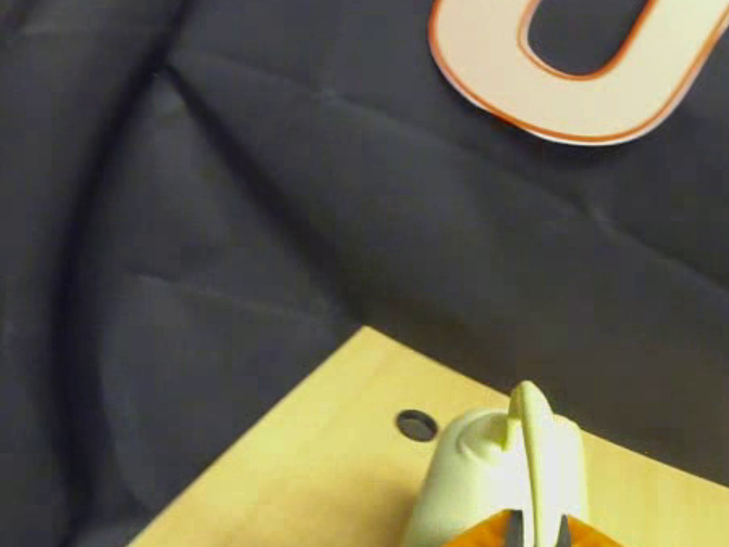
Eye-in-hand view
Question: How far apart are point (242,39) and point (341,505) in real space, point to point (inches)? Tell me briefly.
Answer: ~25.1 inches

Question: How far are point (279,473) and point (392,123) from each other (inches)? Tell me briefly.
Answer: That's roughly 17.8 inches.

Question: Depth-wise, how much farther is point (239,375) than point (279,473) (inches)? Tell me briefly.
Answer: 12.9 inches farther.

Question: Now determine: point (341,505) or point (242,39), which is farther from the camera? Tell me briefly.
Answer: Point (242,39) is further away.

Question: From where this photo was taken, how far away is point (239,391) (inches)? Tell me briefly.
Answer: I'd estimate 33.6 inches.

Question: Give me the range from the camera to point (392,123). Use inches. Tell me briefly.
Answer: 22.6 inches, roughly.

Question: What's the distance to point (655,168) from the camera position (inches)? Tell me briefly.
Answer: Somewhere near 18.0 inches.

